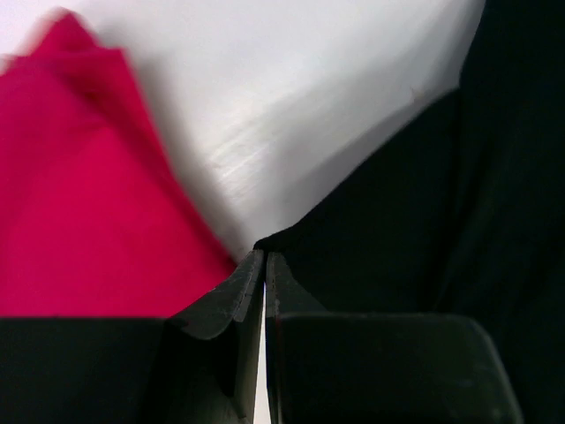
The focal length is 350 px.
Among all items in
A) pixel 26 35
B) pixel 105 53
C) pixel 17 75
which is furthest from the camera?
pixel 26 35

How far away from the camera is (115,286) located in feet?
0.741

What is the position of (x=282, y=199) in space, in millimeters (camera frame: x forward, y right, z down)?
(286, 3, -15)

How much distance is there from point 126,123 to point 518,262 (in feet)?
0.961

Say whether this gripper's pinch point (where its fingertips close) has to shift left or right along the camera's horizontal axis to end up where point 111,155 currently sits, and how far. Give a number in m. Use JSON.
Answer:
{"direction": "left", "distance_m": 0.094}

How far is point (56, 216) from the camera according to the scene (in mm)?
209

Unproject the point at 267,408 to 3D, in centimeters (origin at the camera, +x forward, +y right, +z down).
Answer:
(7.2, -0.2, 4.0)

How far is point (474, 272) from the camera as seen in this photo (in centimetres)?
25.9

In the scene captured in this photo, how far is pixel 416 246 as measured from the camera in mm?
266

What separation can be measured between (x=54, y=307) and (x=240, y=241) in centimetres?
14.1

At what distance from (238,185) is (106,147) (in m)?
0.108

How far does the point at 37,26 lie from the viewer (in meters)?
0.255

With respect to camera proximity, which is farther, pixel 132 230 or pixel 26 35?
pixel 26 35

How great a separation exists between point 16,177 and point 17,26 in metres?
0.139

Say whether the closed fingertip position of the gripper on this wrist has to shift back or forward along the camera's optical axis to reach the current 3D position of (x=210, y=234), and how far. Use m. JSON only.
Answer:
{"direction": "forward", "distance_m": 0.103}

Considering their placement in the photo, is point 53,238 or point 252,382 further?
point 53,238

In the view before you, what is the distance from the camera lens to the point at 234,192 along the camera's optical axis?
11.22 inches

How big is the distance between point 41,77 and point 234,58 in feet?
0.425

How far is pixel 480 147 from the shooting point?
252 millimetres

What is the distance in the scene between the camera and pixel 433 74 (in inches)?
10.26

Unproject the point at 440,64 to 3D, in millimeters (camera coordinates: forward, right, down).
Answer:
(259, 123, -116)

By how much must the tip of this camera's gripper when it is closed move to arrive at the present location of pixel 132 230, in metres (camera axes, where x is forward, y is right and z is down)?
(0.069, -0.087, -0.008)

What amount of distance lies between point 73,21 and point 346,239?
234 millimetres

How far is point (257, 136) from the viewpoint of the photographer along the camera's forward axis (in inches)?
10.80

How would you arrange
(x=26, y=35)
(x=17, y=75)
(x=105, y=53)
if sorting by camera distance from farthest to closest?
(x=26, y=35) > (x=105, y=53) > (x=17, y=75)

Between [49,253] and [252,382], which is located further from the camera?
[49,253]

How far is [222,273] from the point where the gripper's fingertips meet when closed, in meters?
0.103
